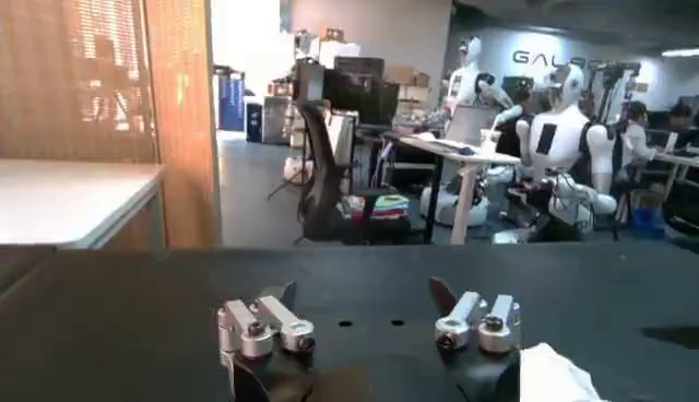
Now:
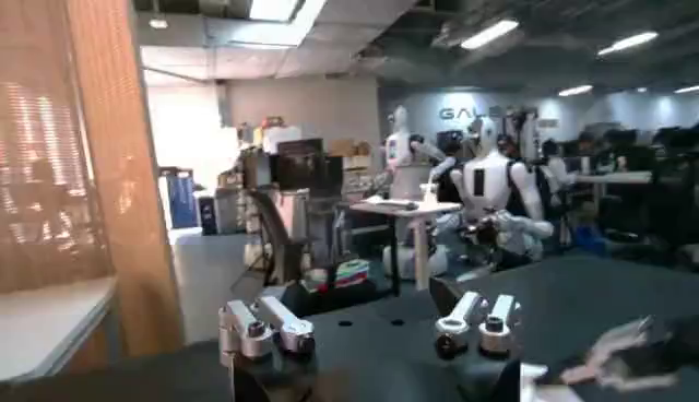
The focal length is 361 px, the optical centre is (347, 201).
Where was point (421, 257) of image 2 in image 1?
[463, 205]
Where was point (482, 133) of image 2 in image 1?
[565, 84]
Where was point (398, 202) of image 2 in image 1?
[451, 144]
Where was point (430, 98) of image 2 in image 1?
[508, 36]
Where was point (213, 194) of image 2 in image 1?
[262, 102]
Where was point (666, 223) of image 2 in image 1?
out of view
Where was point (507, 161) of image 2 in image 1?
[586, 121]
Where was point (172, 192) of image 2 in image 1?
[222, 92]
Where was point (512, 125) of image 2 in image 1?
[601, 80]
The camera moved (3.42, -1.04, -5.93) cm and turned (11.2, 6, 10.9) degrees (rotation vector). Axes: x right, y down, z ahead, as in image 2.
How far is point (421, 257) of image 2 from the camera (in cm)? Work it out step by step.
Match in image 1: (463, 205)
Lens distortion: small
Corrected for the turn = (463, 205) rotated by (-11.2, -6, -10.9) degrees = (429, 257)
Disparity in x = 429 - 421 = 8 px, too small to triangulate
Estimated depth ≈ 205.4 cm
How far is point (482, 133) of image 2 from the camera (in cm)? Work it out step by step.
Match in image 1: (565, 84)
Lens distortion: small
Corrected for the turn = (565, 84) rotated by (-11.2, -6, -10.9) degrees = (491, 130)
Disparity in x = 491 - 482 = 9 px, too small to triangulate
Estimated depth ≈ 215.9 cm
